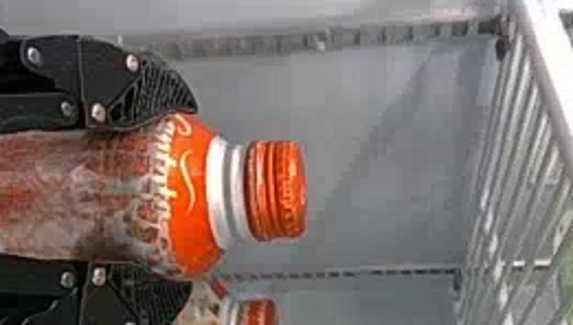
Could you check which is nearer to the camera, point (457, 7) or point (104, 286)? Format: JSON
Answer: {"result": "point (104, 286)"}
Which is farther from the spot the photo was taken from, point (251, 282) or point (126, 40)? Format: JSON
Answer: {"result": "point (251, 282)"}
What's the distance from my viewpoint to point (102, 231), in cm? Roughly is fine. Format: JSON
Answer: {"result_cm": 15}
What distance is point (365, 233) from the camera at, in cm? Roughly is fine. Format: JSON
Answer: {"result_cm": 41}
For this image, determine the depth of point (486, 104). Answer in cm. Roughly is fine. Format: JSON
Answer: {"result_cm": 28}
